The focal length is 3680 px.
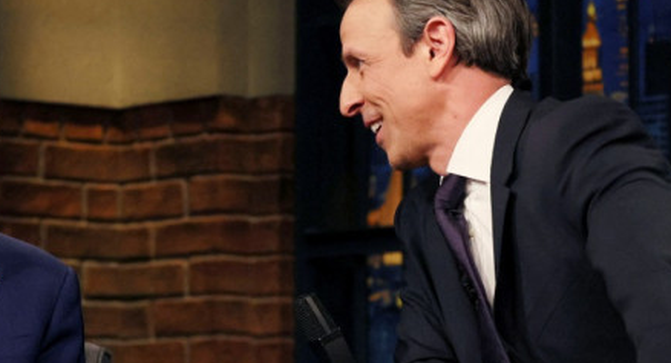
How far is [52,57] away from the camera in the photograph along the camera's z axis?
9772 mm

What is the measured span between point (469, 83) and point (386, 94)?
0.13 m

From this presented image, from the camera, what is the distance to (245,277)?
31.3ft

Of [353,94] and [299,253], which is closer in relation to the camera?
[353,94]

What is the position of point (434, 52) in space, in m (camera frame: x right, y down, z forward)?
(0.14, -0.18, 5.26)

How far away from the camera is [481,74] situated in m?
5.27

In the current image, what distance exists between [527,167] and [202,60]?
189 inches

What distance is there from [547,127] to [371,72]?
0.46 m

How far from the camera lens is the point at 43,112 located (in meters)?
9.72

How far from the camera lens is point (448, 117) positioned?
207 inches

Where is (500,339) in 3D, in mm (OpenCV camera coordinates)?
(223, 214, 4992)

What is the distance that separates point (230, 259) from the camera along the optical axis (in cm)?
958

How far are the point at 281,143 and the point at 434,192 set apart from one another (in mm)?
4090

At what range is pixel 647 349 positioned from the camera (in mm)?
3997

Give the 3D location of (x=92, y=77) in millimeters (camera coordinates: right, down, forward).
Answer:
(-654, -281, 9898)

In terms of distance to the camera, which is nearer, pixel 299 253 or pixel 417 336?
pixel 417 336

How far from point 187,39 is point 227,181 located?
1.40 ft

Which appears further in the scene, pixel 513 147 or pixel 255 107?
pixel 255 107

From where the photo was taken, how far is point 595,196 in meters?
4.73

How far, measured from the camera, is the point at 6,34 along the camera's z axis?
9567 mm

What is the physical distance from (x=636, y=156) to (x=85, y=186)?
5.27 meters
